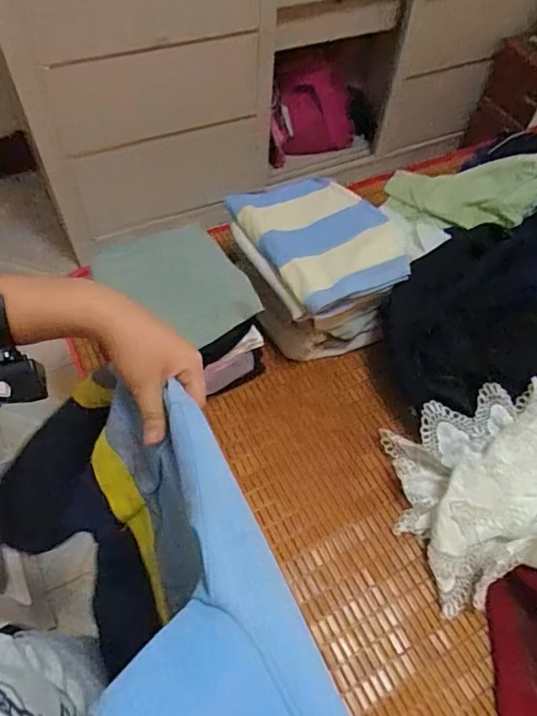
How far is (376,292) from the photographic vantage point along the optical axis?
0.937 meters

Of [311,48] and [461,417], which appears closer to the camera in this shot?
[461,417]

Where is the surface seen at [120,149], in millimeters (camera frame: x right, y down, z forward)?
(-459, -650, 1619)

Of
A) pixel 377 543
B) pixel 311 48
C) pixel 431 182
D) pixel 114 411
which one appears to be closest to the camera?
pixel 114 411

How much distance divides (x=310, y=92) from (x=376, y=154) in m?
0.396

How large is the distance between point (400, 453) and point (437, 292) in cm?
33.3

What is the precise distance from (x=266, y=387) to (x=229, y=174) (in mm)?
1138

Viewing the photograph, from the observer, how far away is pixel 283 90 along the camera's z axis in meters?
1.987

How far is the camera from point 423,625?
0.795 m

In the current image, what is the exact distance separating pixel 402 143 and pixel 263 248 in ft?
5.122

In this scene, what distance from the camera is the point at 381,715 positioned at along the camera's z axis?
729mm

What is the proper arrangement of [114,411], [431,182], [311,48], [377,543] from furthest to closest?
[311,48] > [431,182] > [377,543] > [114,411]

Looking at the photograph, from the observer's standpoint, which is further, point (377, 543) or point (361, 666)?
point (377, 543)

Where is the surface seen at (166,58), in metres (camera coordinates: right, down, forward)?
(-0.294, -0.867, 1.507)

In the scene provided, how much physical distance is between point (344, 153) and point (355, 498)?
5.884ft

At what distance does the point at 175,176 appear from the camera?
1790mm

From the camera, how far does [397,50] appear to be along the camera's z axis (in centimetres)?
194.8

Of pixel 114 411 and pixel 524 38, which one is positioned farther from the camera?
pixel 524 38

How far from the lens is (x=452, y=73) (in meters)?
2.080

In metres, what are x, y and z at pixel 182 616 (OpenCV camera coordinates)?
(-0.047, 0.143, 0.285)

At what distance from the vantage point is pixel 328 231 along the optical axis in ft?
3.274

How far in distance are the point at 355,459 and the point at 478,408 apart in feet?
0.769

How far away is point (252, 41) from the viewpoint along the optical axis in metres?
1.598
